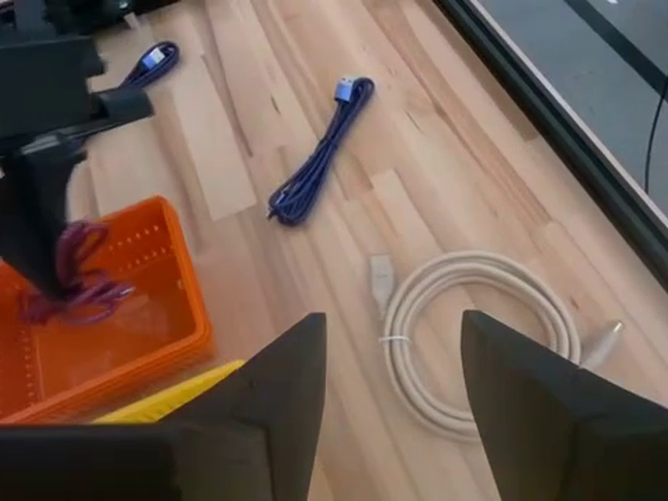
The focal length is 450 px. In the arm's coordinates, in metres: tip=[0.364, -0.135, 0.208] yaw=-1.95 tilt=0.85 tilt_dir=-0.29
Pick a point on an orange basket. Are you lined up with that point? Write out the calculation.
Orange basket: at (35, 373)
Where the gripper would land if it went straight down: (402, 432)
Error right in the image ≈ -0.263 m
Error up in the image ≈ 0.037 m
Image right, in the arm's axes = (cos(yaw), sin(yaw)) = (cos(-1.95), sin(-1.95)) = (-0.370, -0.929)
Image up, in the arm's axes = (-sin(yaw), cos(yaw)) = (0.929, -0.370)
Move = error right × image right + error up × image up = -0.263 × (-0.370, -0.929) + 0.037 × (0.929, -0.370) = (0.132, 0.231) m
New position = tip + move = (0.364, -0.135) + (0.132, 0.231) = (0.496, 0.096) m
Length of the move = √(0.132² + 0.231²) = 0.266 m
Lined up (within 0.02 m)? 0.266 ≥ 0.02, so no
